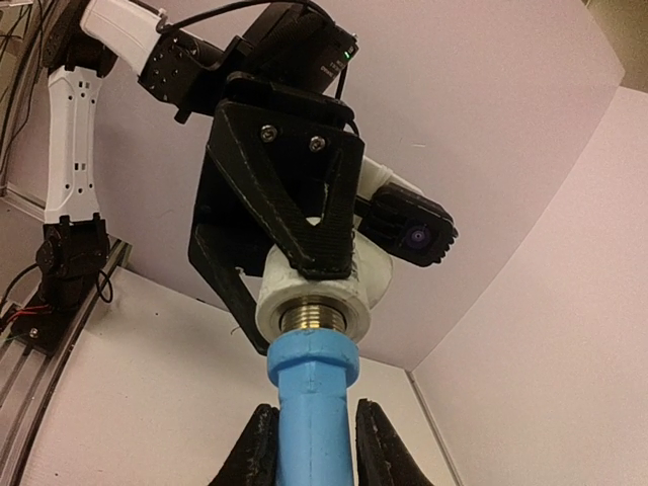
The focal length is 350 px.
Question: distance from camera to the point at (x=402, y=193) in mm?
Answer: 186

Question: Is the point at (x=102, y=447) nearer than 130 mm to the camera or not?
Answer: No.

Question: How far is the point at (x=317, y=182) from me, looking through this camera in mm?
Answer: 153

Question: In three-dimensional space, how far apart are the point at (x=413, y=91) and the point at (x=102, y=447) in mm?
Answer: 689

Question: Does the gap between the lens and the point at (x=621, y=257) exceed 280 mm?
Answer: Yes.

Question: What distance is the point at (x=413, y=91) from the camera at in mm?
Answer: 546

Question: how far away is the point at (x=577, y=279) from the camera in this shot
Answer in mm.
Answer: 569

